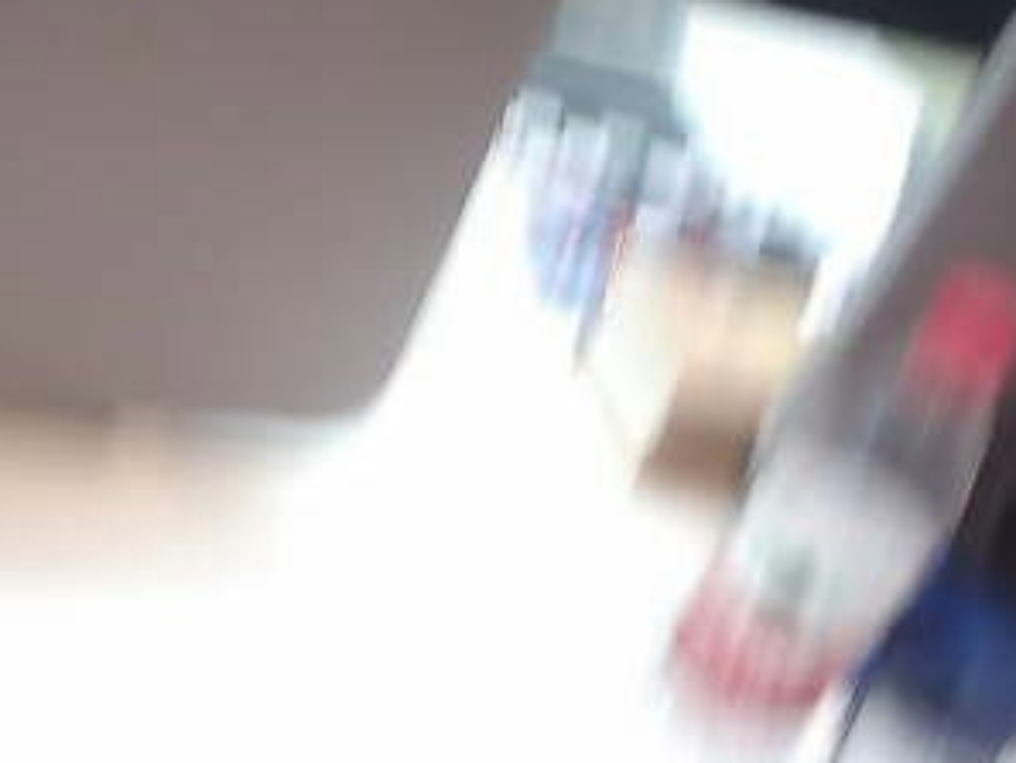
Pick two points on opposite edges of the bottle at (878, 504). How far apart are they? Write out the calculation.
Physical span ≈ 7.2 cm
Edge pixels: (778, 442), (944, 545)
Apparent span = √((944 − 778)² + (545 − 442)²) = 195 px
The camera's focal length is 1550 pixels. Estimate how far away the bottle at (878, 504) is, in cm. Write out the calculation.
Distance = focal length × physical span ÷ apparent span = 1550 × 7.2 ÷ 195 = 57.2 cm
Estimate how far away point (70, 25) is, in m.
0.56
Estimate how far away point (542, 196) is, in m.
1.05
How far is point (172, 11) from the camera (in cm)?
56.5
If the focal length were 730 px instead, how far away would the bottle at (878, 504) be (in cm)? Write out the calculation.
Distance = focal length × physical span ÷ apparent span = 730 × 7.2 ÷ 195 = 27.0 cm
